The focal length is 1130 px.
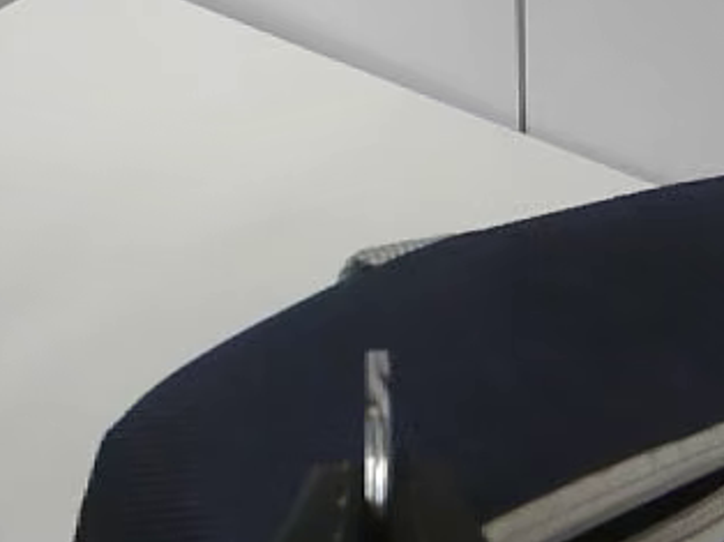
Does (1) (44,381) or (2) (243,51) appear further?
(2) (243,51)

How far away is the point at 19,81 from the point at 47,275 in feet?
0.730

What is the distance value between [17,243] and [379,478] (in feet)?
1.873

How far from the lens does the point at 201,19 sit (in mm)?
818

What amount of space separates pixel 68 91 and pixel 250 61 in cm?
12.4

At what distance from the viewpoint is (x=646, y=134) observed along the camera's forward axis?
0.601m

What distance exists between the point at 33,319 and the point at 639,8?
346 millimetres

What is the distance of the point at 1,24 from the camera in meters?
0.859

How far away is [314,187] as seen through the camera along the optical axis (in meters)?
0.647

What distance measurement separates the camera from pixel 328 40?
30.52 inches

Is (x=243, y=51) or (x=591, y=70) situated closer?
(x=591, y=70)

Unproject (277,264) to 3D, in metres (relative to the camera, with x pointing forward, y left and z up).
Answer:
(0.598, 0.044, 0.004)

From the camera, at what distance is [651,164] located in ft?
2.002

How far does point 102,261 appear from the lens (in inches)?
24.48

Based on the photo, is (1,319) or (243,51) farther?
(243,51)

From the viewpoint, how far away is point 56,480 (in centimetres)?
50.6

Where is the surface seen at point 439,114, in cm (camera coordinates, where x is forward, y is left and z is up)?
(68.4, -4.7, 9.5)

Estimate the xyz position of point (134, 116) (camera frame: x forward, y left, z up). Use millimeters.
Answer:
(734, 146, 99)

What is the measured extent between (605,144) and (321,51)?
24.2 cm

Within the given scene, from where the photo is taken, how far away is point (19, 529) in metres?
0.488

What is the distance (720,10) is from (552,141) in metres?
0.150
